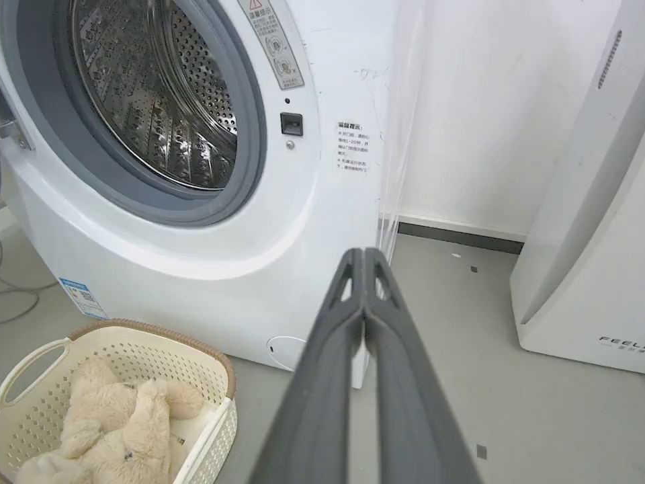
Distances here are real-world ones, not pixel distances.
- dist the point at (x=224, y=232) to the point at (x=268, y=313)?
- 14.1cm
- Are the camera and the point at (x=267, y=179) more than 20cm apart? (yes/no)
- yes
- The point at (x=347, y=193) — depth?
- 34.3cm
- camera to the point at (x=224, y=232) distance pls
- 46.9cm
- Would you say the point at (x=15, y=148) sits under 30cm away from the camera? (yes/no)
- no
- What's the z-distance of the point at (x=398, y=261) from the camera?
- 89.1cm
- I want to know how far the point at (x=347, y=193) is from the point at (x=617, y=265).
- 43.8cm
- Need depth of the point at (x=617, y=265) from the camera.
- 44.6cm
